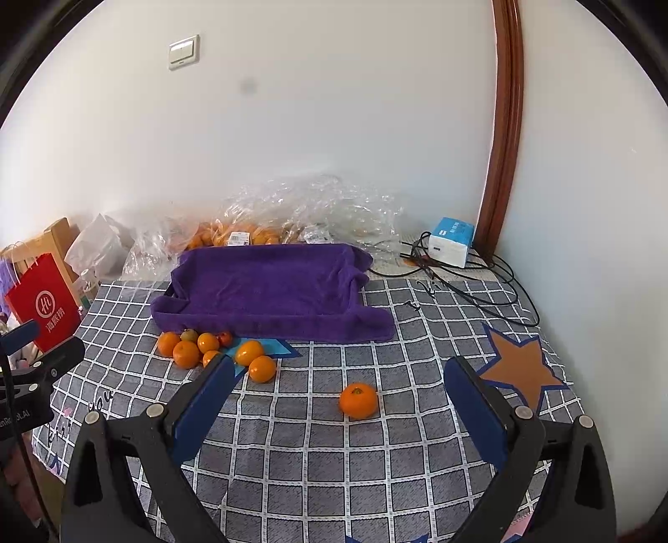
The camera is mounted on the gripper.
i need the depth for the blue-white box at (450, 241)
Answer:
Depth: 50.5 centimeters.
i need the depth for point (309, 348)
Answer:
Depth: 34.9 centimeters.
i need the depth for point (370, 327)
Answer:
Depth: 35.8 centimeters.
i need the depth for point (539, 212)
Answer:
Depth: 43.5 centimeters.
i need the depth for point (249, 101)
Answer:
Depth: 46.8 centimeters.
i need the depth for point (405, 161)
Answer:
Depth: 56.3 centimeters.
